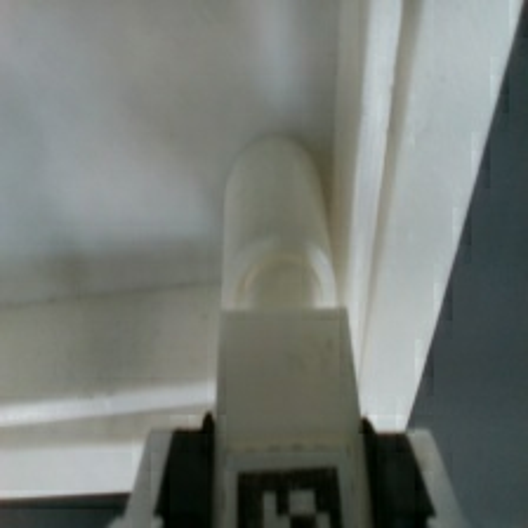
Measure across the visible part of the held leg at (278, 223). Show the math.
Real span ≈ 3.0 cm
Edge pixels: (225, 223), (326, 223)
Span in the image = 326 - 225 = 101 px
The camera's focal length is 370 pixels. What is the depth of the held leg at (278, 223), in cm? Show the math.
Depth = focal length * real span / span in the image = 370 * 3.0 / 101 = 11.0 cm
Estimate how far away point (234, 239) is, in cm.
10.7
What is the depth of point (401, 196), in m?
0.095
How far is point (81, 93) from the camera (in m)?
0.108
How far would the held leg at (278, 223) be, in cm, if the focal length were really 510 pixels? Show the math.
Depth = focal length * real span / span in the image = 510 * 3.0 / 101 = 15.1 cm
